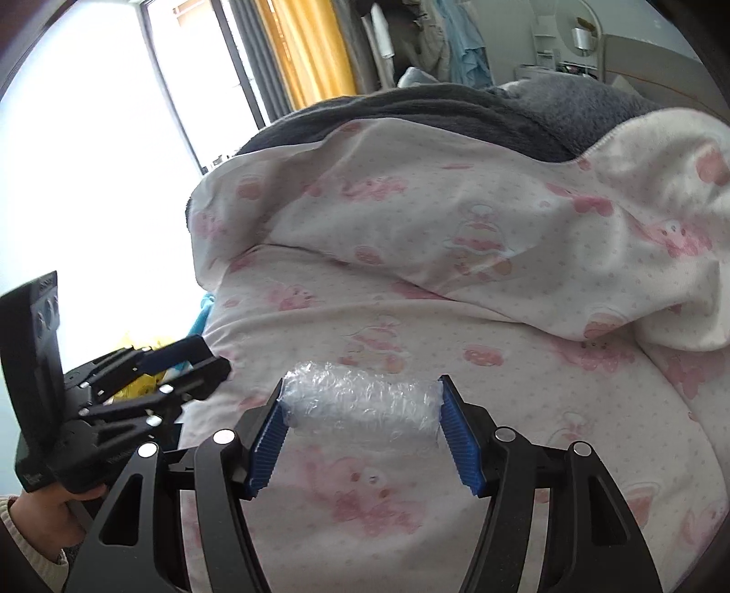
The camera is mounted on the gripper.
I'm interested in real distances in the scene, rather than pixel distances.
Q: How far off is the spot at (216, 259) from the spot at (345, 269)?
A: about 19.6 cm
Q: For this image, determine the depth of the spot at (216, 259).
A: about 35.3 cm
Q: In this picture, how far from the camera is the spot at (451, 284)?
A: about 22.8 cm
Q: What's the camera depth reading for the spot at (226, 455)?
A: about 6.8 cm
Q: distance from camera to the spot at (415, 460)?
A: about 14.2 cm
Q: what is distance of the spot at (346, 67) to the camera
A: about 131.5 cm
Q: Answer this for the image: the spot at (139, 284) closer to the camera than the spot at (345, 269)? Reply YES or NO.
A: NO
